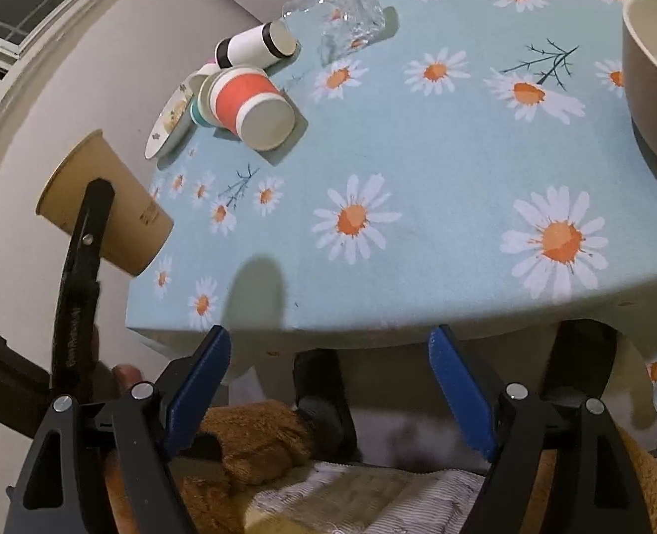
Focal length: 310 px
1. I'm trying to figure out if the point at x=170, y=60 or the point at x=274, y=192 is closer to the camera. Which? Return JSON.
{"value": "point at x=274, y=192"}
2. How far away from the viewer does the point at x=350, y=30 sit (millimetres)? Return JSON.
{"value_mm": 254}
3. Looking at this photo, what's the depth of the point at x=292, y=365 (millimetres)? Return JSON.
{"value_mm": 744}
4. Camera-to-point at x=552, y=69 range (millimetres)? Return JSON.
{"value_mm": 129}
